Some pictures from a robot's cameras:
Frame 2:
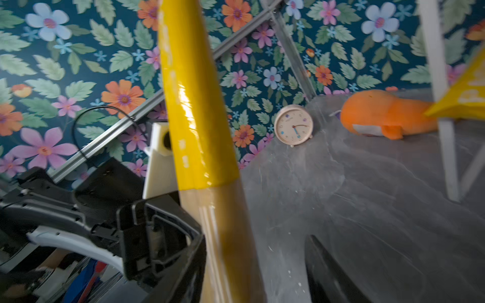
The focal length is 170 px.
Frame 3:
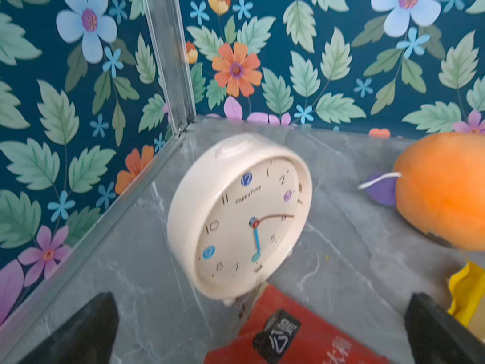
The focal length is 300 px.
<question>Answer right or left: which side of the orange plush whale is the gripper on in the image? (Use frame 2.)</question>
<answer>left</answer>
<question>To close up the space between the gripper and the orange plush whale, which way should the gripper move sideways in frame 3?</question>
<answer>right</answer>
